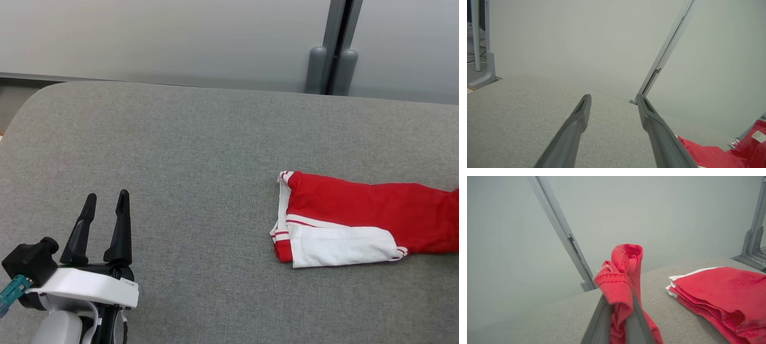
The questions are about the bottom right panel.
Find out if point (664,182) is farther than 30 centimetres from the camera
Yep
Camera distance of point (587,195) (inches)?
It's 18.2 inches away.
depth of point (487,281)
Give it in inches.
It's about 22.9 inches away.
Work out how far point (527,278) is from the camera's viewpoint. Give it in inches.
About 23.7 inches.
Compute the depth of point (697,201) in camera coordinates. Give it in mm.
Point (697,201) sits about 505 millimetres away.
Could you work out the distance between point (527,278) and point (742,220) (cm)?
~116.4 centimetres
